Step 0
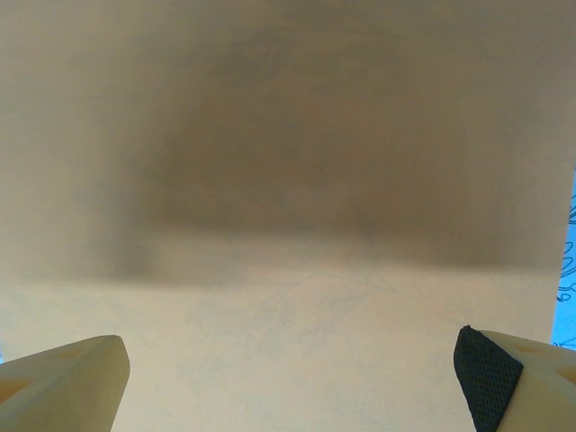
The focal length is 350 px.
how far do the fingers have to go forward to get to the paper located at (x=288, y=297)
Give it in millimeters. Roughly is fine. 28mm
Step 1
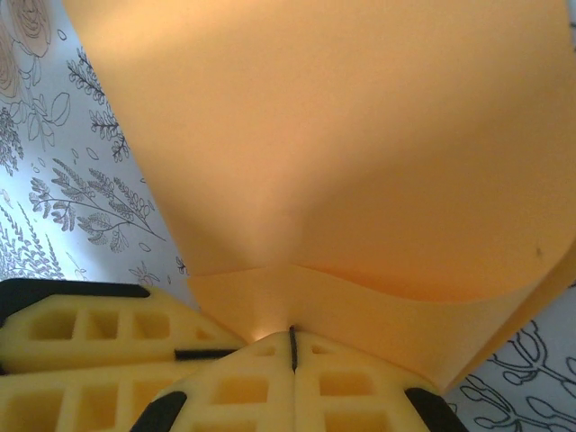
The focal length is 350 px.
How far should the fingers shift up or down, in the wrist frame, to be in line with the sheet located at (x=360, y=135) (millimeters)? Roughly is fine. 58mm up
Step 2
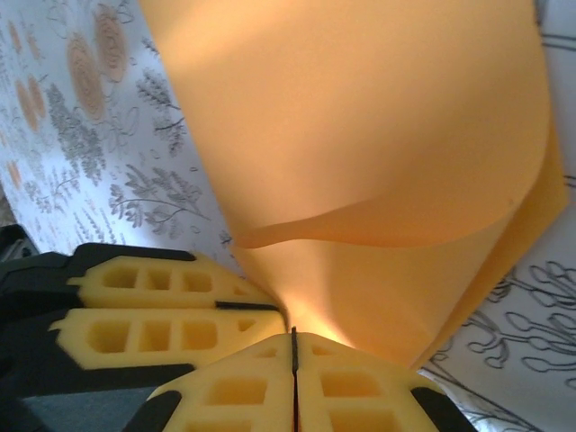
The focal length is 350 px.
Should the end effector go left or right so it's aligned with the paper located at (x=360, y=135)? right
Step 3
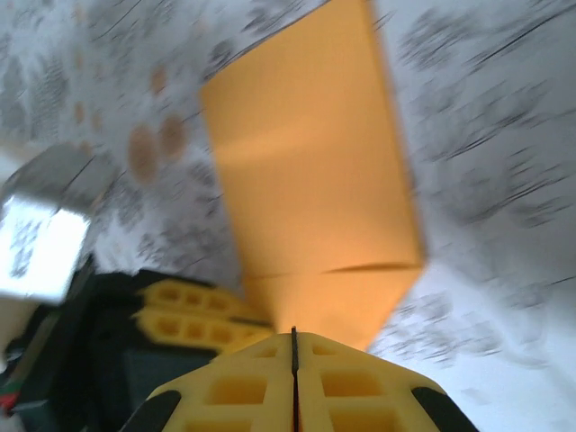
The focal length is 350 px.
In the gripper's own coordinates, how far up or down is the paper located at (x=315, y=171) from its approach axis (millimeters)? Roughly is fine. 27mm up
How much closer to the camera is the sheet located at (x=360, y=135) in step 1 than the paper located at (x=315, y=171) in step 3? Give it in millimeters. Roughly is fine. 84mm
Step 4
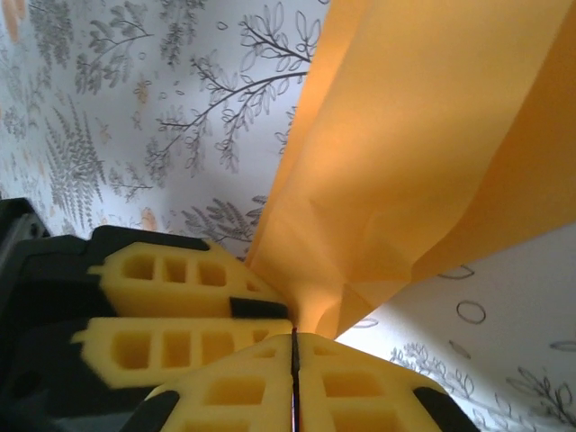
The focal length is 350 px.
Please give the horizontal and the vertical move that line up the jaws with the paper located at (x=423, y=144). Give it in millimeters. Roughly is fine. 26mm right, then 54mm up
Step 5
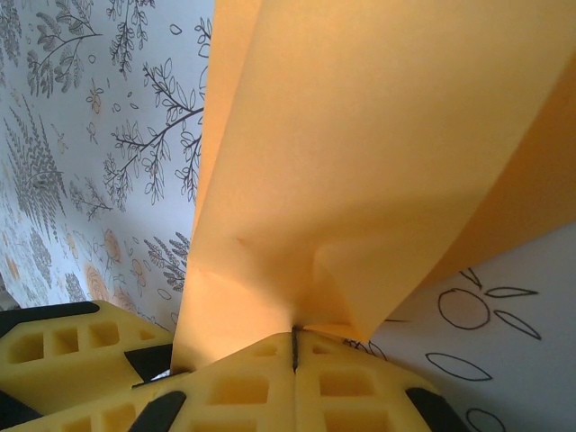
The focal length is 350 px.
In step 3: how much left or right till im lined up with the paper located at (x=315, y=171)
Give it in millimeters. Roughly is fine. 10mm right
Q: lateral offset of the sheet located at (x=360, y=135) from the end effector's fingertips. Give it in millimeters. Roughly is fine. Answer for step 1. 11mm right
